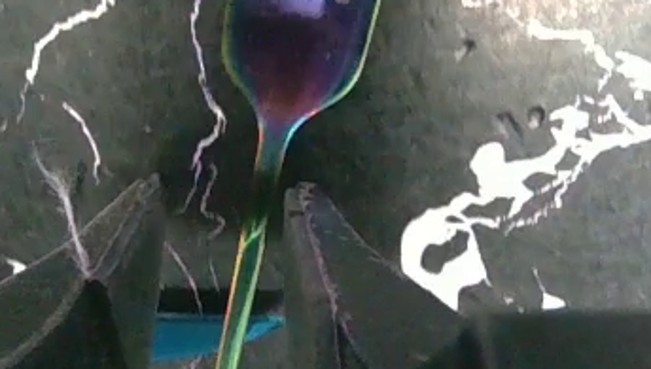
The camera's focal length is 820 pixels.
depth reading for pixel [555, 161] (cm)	14.6
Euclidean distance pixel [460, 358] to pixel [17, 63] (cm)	12.3
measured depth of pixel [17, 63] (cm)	14.4
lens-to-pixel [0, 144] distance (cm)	15.3
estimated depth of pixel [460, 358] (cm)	4.2
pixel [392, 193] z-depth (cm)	15.2
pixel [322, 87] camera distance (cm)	13.7
